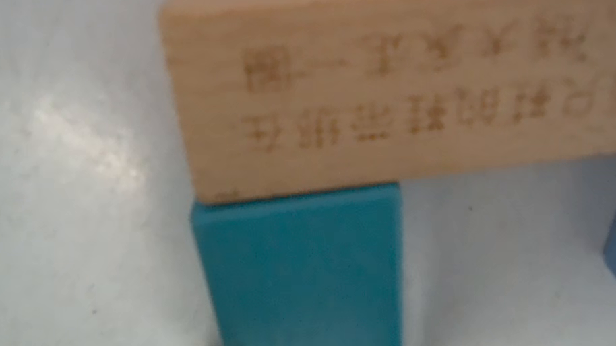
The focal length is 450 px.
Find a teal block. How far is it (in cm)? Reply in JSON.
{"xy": [303, 284], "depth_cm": 6.8}
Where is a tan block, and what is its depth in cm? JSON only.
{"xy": [470, 75], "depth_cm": 5.6}
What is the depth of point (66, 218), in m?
0.08
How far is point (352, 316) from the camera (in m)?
0.07
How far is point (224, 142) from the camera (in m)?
0.06
